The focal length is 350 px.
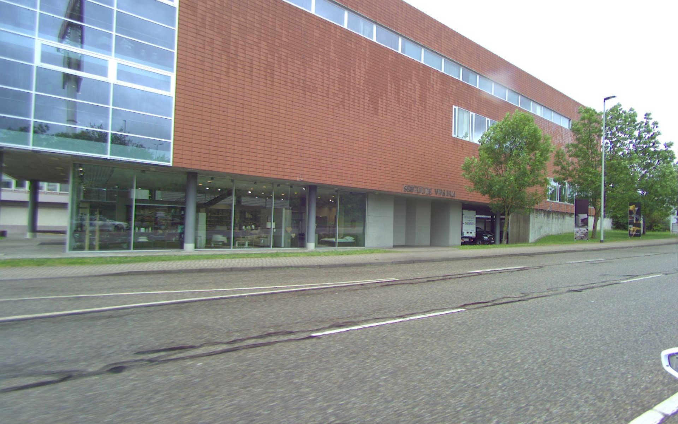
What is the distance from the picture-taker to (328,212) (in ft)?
115

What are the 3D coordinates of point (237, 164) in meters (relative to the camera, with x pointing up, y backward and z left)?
(2.55, -18.33, 5.48)

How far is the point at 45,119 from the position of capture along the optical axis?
45.1 ft

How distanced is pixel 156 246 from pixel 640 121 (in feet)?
116

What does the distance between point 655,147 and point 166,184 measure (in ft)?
125

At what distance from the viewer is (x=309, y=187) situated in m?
22.8

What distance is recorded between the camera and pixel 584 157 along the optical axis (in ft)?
98.6

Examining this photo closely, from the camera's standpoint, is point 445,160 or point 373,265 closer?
point 373,265

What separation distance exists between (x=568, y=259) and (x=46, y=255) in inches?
800

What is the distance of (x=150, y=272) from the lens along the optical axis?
1048 centimetres

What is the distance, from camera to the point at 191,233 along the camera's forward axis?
18.2 m

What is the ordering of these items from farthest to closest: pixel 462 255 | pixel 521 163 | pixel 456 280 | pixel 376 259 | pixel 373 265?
pixel 521 163 → pixel 462 255 → pixel 376 259 → pixel 373 265 → pixel 456 280

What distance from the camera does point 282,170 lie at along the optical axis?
1986 cm

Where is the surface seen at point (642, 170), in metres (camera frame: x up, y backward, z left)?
(3.59, -29.63, -25.61)

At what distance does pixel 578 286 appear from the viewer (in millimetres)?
8159

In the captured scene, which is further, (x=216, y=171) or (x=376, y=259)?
(x=216, y=171)

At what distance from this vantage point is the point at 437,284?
8.46 metres

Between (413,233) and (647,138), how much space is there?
1921cm

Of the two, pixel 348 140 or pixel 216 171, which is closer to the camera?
pixel 216 171

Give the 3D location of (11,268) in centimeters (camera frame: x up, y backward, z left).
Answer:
(-159, -1076, 1022)

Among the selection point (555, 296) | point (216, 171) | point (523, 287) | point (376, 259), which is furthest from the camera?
point (216, 171)

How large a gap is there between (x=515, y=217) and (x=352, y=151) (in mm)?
20459

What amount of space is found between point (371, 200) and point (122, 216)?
773 inches
